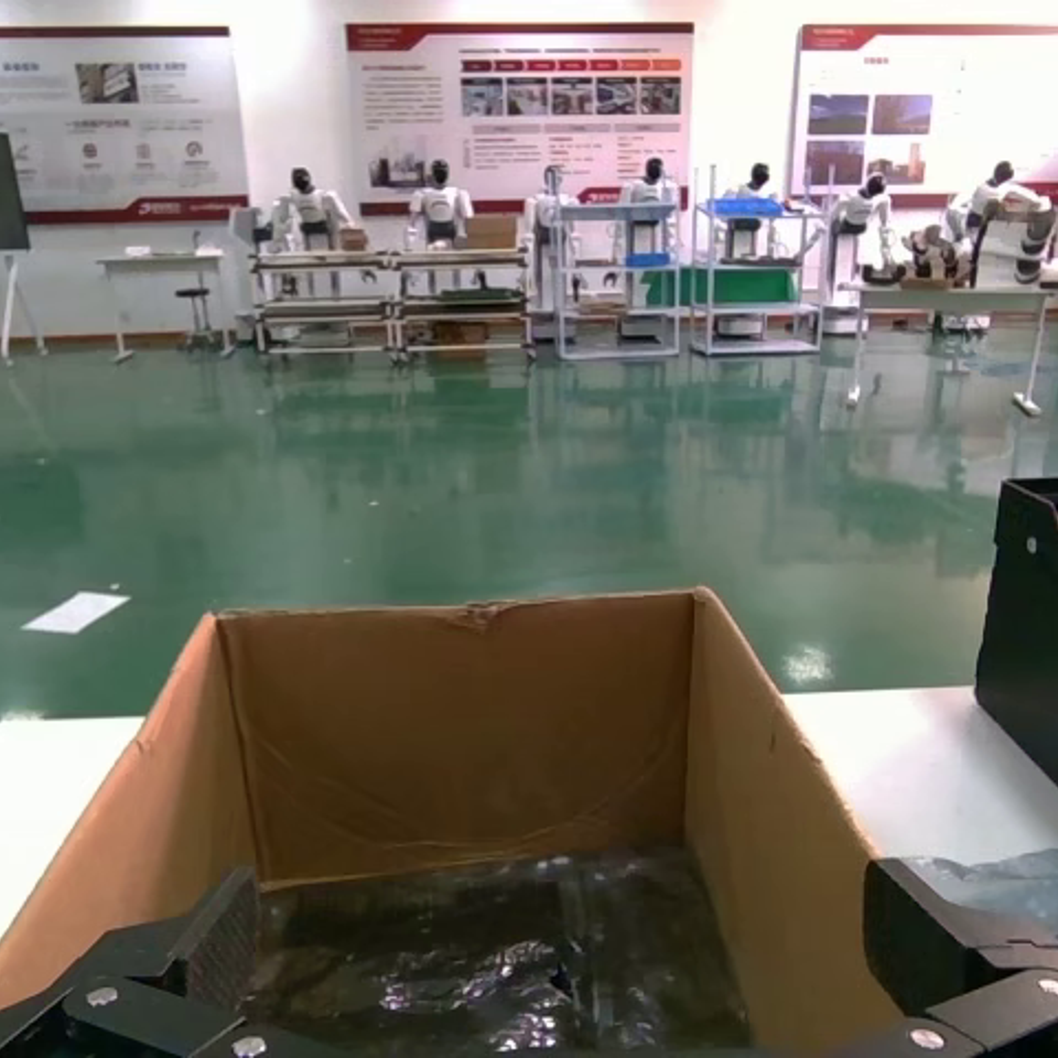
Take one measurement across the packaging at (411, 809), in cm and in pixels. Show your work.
Actual size ≈ 24.2 cm
Endpoints: (94, 799), (856, 825)
Apparent size = sqrt((856 - 94)^2 + (825 - 799)^2) = 762 px
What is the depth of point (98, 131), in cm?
666.2
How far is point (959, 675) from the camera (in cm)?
209.9
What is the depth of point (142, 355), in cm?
693.2
